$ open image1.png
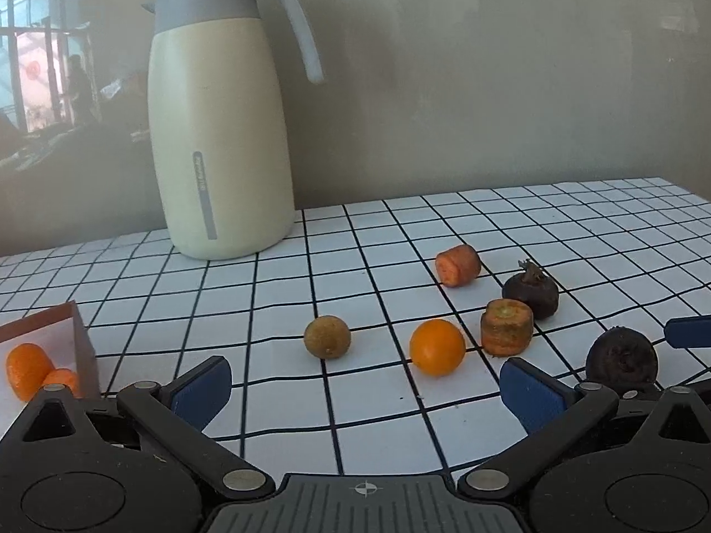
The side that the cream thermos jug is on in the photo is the left.
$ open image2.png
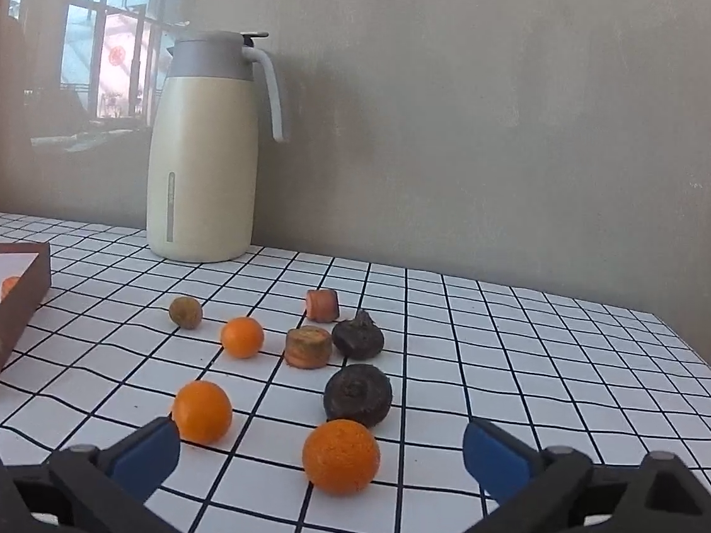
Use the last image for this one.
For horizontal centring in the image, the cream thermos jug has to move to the right.
